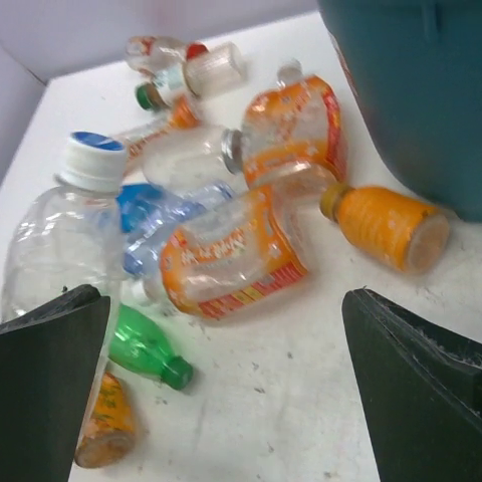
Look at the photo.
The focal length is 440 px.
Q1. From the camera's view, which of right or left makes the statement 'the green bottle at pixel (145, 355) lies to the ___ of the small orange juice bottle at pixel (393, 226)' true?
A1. left

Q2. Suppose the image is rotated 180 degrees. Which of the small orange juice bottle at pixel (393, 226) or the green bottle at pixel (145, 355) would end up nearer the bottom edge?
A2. the small orange juice bottle

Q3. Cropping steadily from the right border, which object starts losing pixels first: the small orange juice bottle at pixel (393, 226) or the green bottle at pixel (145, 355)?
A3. the small orange juice bottle

